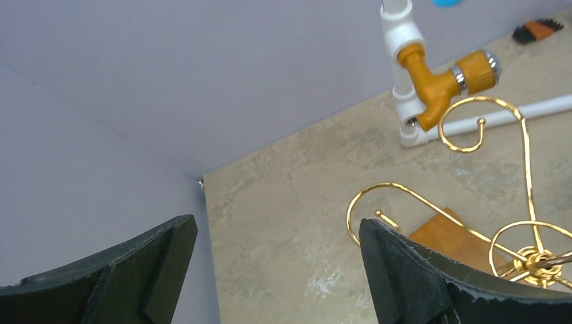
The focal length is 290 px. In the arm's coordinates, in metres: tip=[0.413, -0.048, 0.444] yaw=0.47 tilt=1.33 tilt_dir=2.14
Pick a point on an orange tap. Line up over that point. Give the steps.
Orange tap: at (473, 74)
Where the gripper would land: (374, 281)
Gap right in the picture ≈ 0.145 m
Gap up in the picture ≈ 0.148 m
Picture right, in the arm's axes = (cos(yaw), sin(yaw)) = (cos(0.47), sin(0.47)) = (0.892, 0.453)
Picture up, in the arm's axes = (-sin(yaw), cos(yaw)) = (-0.453, 0.892)
Move = gap right × picture right + gap up × picture up = 0.145 × (0.892, 0.453) + 0.148 × (-0.453, 0.892) = (0.062, 0.198) m
Target = tip + move = (0.413, -0.048) + (0.062, 0.198) = (0.475, 0.150) m
Distance to move = √(0.062² + 0.198²) = 0.207 m
Already lined up (within 0.02 m)? 0.207 ≥ 0.02, so no
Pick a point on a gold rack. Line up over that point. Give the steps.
Gold rack: at (535, 266)
Where the gripper would land: (374, 281)
Gap right in the picture ≈ 0.137 m
Gap up in the picture ≈ -0.020 m (measured in the arm's xy plane; from this camera angle, the point appears above the landing spot)
Picture right, in the arm's axes = (cos(yaw), sin(yaw)) = (cos(0.47), sin(0.47)) = (0.892, 0.453)
Picture up, in the arm's axes = (-sin(yaw), cos(yaw)) = (-0.453, 0.892)
Move = gap right × picture right + gap up × picture up = 0.137 × (0.892, 0.453) + (-0.020) × (-0.453, 0.892) = (0.131, 0.044) m
Target = tip + move = (0.413, -0.048) + (0.131, 0.044) = (0.544, -0.004) m
Distance to move = √(0.131² + 0.044²) = 0.138 m
Already lined up (within 0.02 m)? 0.138 ≥ 0.02, so no
